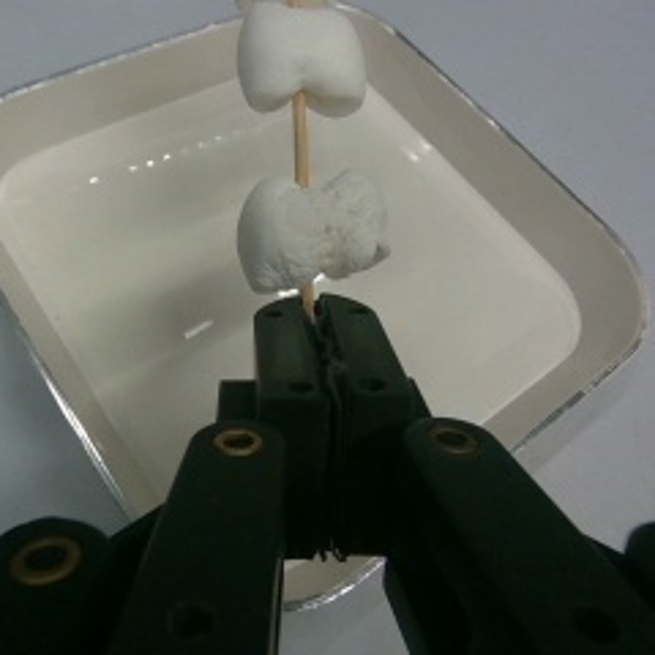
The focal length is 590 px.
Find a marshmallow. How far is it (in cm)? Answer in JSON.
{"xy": [312, 230], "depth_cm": 8.7}
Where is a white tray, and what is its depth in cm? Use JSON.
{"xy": [102, 167], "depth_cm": 17.3}
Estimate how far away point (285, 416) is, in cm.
7.9
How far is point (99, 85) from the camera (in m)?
0.172
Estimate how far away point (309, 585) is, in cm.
12.1
